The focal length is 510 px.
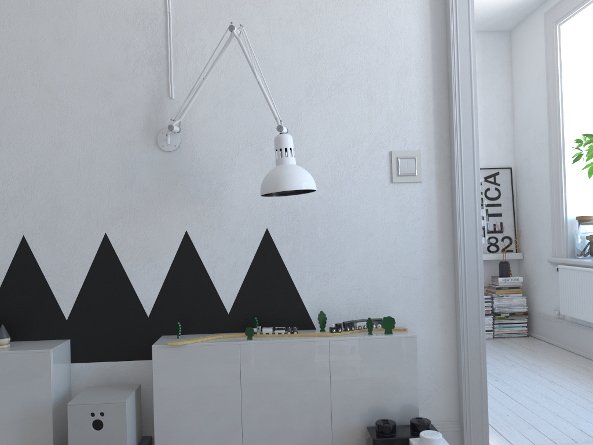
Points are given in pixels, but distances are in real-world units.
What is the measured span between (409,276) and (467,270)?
225 mm

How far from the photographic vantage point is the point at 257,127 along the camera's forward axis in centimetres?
206

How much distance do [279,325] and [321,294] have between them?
0.68ft

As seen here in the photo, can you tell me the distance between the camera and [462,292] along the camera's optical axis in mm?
2044

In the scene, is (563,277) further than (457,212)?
Yes

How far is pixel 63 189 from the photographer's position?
202 centimetres

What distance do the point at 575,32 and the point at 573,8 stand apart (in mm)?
291

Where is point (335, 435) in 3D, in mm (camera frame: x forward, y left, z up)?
(1883, -141, -765)

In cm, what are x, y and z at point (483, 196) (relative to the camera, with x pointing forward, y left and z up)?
(497, -181, 30)

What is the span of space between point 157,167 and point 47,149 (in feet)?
1.41

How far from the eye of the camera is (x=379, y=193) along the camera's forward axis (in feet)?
6.82

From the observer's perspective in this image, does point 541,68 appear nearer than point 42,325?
No

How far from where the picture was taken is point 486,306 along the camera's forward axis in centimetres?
467

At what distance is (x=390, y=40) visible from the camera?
209 centimetres

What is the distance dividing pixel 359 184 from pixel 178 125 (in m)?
0.75

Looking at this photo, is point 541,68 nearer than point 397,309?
No

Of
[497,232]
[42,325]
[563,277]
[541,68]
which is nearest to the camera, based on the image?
[42,325]

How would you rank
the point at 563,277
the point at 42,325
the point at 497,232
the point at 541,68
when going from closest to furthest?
the point at 42,325 < the point at 563,277 < the point at 541,68 < the point at 497,232

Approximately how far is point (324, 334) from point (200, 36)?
1265mm

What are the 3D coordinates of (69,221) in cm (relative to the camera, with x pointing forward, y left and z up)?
(202, 89, 2)

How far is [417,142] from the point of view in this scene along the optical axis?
2.09 meters

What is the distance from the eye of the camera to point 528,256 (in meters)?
4.80

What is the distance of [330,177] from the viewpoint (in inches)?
81.6
